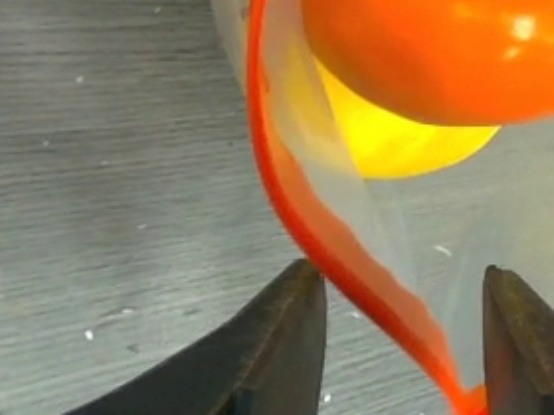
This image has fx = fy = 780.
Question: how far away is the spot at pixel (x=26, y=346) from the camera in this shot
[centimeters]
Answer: 24.6 cm.

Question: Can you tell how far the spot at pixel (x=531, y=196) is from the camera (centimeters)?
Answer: 34.1 cm.

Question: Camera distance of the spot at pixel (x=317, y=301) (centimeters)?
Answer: 12.0 cm.

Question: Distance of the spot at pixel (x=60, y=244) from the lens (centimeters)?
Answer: 24.7 cm.

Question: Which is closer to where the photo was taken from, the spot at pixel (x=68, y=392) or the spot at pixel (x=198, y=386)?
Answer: The spot at pixel (x=198, y=386).

